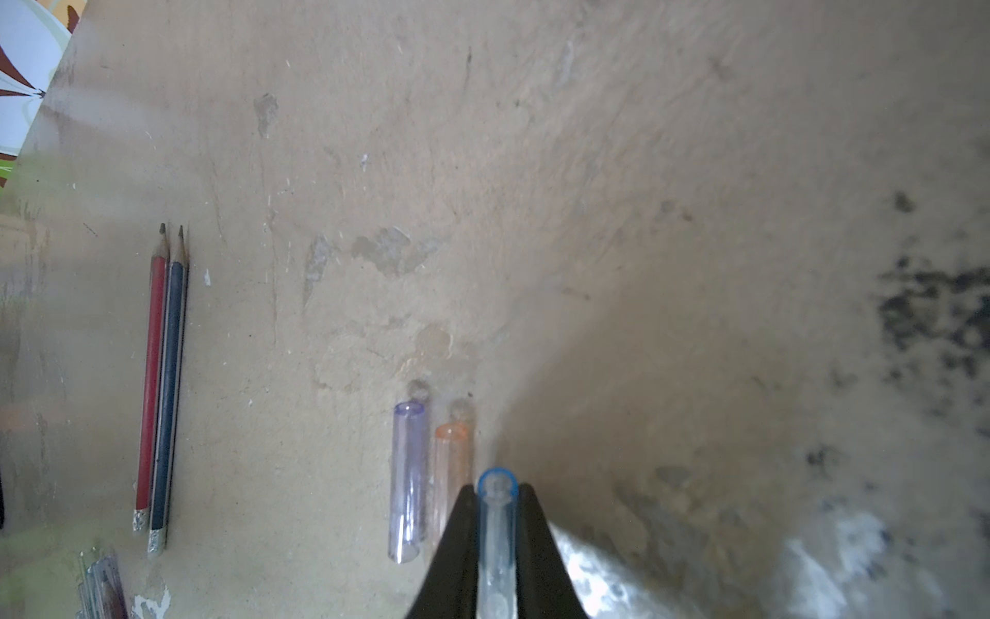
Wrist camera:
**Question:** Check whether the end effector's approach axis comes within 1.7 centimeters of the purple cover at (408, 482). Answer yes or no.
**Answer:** no

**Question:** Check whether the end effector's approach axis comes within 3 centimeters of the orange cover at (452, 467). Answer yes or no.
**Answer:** yes

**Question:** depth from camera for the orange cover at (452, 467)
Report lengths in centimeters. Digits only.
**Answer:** 10.9

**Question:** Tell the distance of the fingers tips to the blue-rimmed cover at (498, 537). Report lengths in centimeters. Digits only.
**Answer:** 1.1

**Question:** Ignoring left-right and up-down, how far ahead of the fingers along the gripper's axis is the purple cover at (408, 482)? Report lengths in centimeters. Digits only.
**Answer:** 2.0

